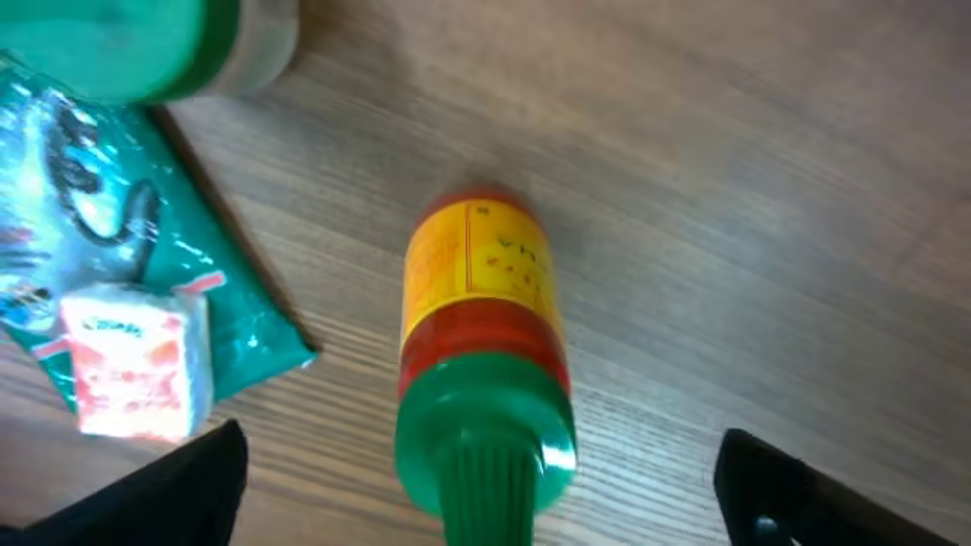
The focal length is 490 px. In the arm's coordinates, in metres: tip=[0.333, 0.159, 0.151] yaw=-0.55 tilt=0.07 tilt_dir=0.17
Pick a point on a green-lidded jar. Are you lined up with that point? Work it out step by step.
Green-lidded jar: at (126, 52)
Going straight down, the gripper lands at: (465, 219)
Gap right in the image: about -0.097 m
Gap up in the image: about 0.073 m
Image right, in the arm's axes = (cos(yaw), sin(yaw)) = (cos(-0.55), sin(-0.55)) = (0.853, -0.523)
Image up, in the arm's axes = (-sin(yaw), cos(yaw)) = (0.523, 0.853)
Move = gap right * image right + gap up * image up = -0.097 * (0.853, -0.523) + 0.073 * (0.523, 0.853) = (-0.045, 0.113) m
New position = tip + move = (0.333, 0.159) + (-0.045, 0.113) = (0.288, 0.272) m
Length of the move = sqrt((-0.045)^2 + 0.113^2) = 0.122 m
Lined up (within 0.02 m)? 0.122 >= 0.02, so no
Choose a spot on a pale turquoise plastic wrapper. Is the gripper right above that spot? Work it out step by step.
Pale turquoise plastic wrapper: at (106, 217)
Going straight down, the gripper lands at: (465, 219)
Gap right in the image: about -0.167 m
Gap up in the image: about 0.006 m
Image right, in the arm's axes = (cos(yaw), sin(yaw)) = (cos(-0.55), sin(-0.55)) = (0.853, -0.523)
Image up, in the arm's axes = (-sin(yaw), cos(yaw)) = (0.523, 0.853)
Move = gap right * image right + gap up * image up = -0.167 * (0.853, -0.523) + 0.006 * (0.523, 0.853) = (-0.139, 0.092) m
New position = tip + move = (0.333, 0.159) + (-0.139, 0.092) = (0.194, 0.251) m
Length of the move = sqrt((-0.139)^2 + 0.092^2) = 0.167 m
Lined up (within 0.02 m)? 0.167 >= 0.02, so no
